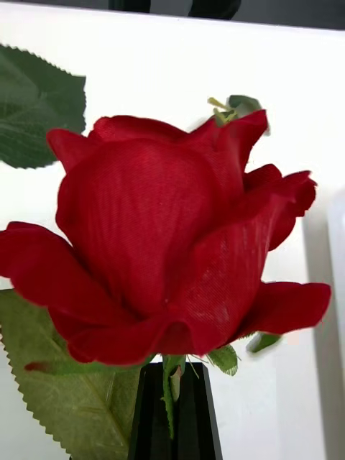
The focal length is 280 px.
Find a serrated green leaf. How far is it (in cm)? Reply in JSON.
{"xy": [31, 96], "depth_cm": 21.5}
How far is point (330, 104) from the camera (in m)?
0.293
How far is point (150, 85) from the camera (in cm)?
26.0
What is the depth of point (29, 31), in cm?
24.4
